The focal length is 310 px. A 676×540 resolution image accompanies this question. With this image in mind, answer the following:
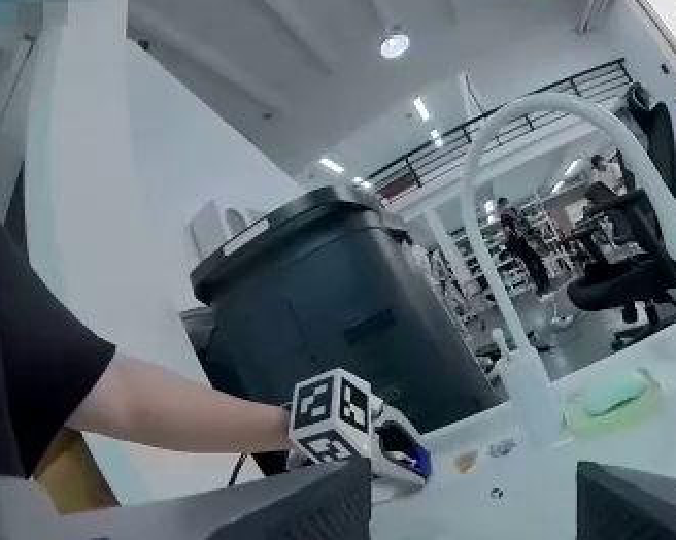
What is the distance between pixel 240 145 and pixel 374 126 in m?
3.38

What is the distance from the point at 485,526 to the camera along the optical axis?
0.28 metres

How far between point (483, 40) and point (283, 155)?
4283mm

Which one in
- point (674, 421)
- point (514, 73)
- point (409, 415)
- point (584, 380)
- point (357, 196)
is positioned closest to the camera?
point (674, 421)

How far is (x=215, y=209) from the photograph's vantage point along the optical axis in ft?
6.81

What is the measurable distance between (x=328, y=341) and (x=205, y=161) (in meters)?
2.37

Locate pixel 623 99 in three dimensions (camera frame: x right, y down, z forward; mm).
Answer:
(1036, -748, 818)

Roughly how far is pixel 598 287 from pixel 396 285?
87.6 centimetres

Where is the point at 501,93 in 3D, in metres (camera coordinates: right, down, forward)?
(2.729, -3.409, 4.897)

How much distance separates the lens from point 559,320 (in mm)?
2130

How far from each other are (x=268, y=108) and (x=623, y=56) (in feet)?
22.09

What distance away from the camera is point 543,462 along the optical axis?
0.26 metres

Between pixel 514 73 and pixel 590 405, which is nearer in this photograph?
pixel 590 405

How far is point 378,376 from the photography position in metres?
0.67

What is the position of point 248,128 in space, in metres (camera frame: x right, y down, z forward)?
(-1.792, -2.631, 6.080)

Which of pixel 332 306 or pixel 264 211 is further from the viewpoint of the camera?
pixel 264 211

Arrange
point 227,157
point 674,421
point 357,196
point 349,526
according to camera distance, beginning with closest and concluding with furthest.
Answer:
1. point 349,526
2. point 674,421
3. point 357,196
4. point 227,157

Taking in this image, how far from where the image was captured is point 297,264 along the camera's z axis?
762mm

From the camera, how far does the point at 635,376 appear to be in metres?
0.23

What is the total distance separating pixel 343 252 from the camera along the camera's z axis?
29.14 inches

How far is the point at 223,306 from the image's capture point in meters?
0.85

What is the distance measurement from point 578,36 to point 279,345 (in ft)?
23.71

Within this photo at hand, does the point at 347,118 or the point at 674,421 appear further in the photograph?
the point at 347,118
